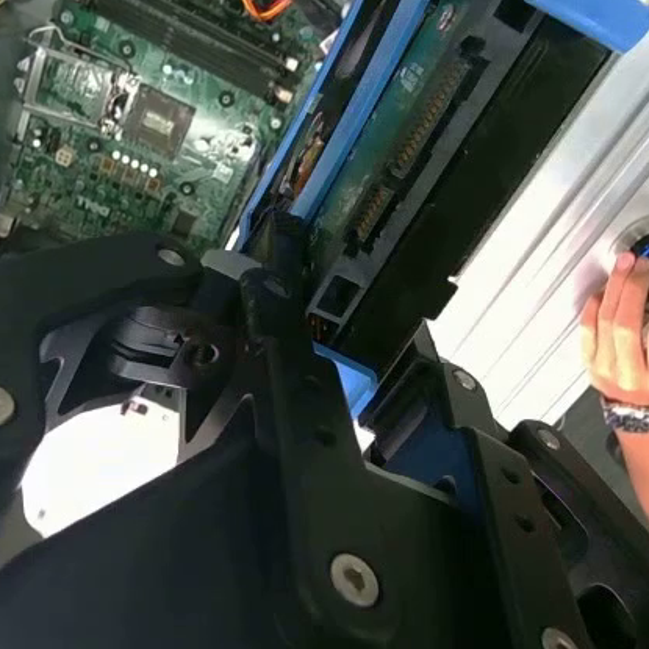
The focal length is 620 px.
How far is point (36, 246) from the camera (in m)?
0.43
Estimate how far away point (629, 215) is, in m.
0.50
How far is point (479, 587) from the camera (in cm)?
7.7
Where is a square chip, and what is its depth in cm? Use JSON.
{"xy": [158, 124], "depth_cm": 44.9}
